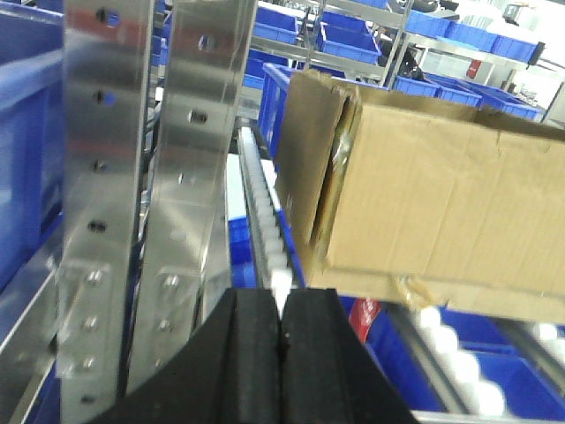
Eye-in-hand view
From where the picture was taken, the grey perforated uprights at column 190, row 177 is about 32.4 cm away.
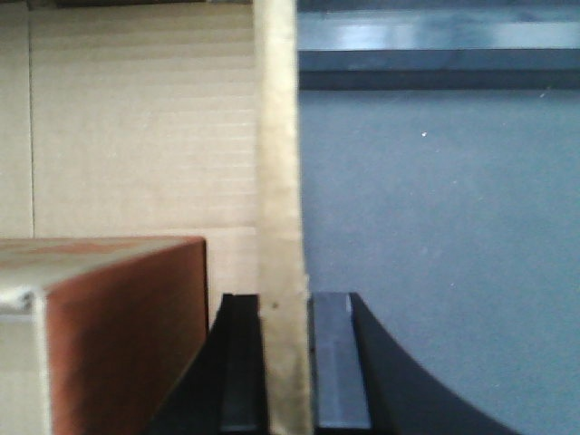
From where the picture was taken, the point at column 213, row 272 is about 24.9 cm away.
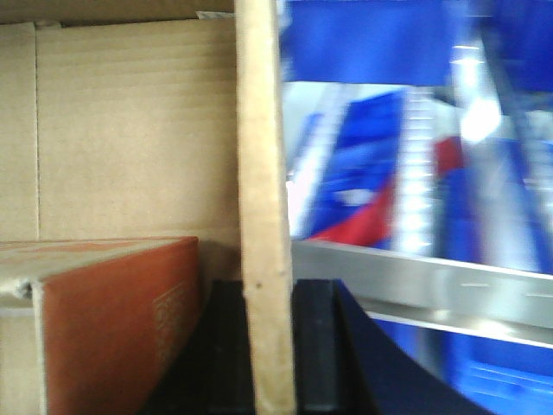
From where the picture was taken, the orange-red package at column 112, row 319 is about 11.6 cm away.
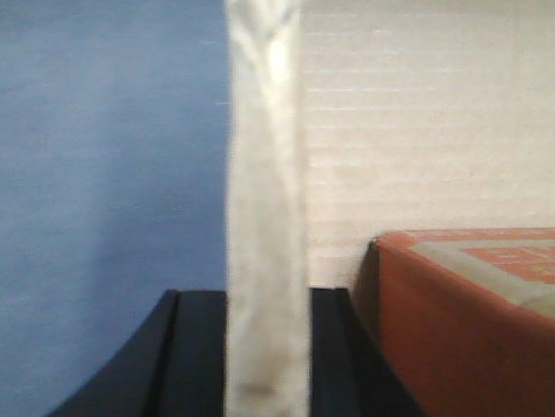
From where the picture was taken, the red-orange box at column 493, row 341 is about 14.6 cm away.
